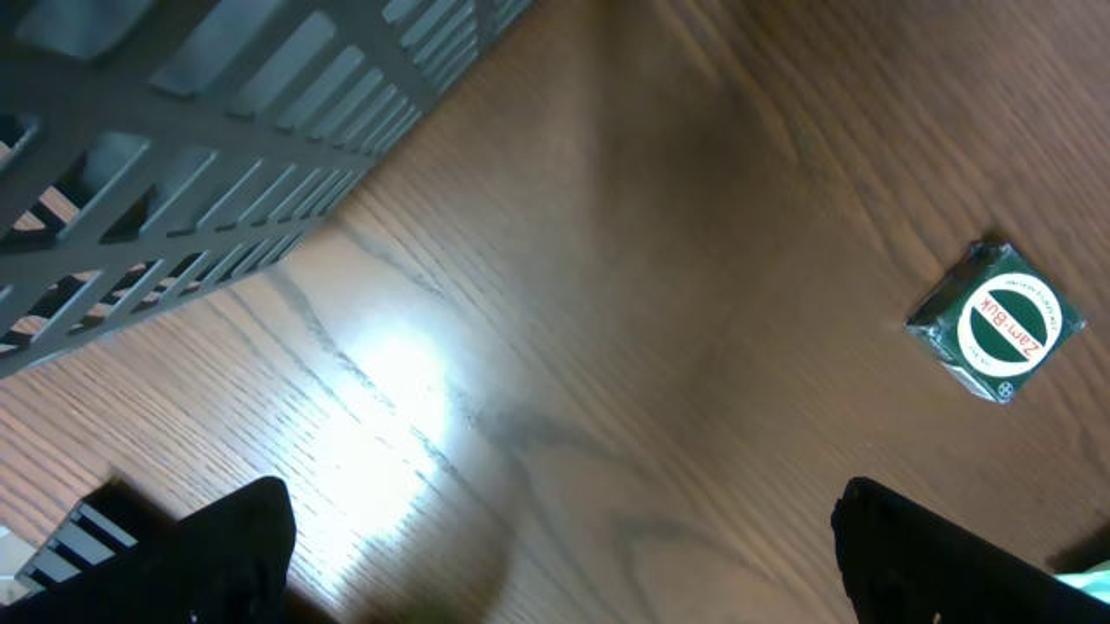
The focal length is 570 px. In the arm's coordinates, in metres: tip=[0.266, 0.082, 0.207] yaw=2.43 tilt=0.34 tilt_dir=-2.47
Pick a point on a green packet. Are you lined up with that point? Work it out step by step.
Green packet: at (992, 321)
Where the gripper would land: (531, 328)
Error right in the picture ≈ 0.249 m
Error up in the picture ≈ 0.009 m
Picture right, in the arm's axes = (cos(yaw), sin(yaw)) = (cos(2.43), sin(2.43)) = (-0.757, 0.653)
Picture up, in the arm's axes = (-sin(yaw), cos(yaw)) = (-0.653, -0.757)
Move = error right × picture right + error up × picture up = 0.249 × (-0.757, 0.653) + 0.009 × (-0.653, -0.757) = (-0.194, 0.156) m
New position = tip + move = (0.266, 0.082) + (-0.194, 0.156) = (0.072, 0.238) m
Distance to move = √((-0.194)² + 0.156²) = 0.249 m
Lined up (within 0.02 m)? 0.249 ≥ 0.02, so no
